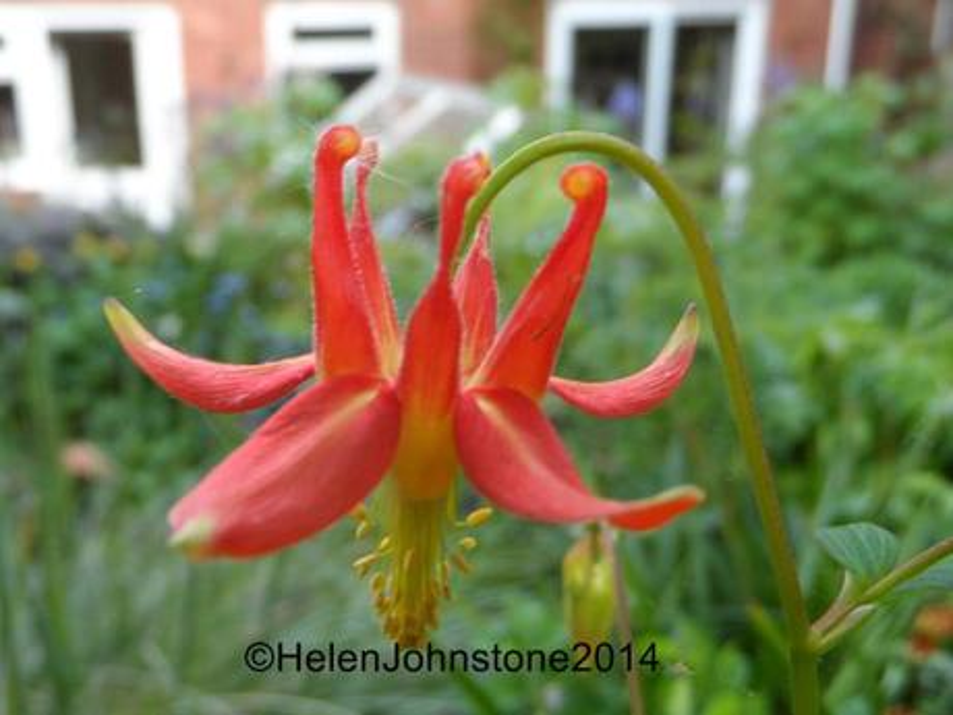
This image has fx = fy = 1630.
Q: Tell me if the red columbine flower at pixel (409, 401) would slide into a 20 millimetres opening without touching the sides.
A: No.
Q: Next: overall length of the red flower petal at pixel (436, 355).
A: 25 millimetres.
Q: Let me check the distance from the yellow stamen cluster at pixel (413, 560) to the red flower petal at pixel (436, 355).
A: 18 millimetres.
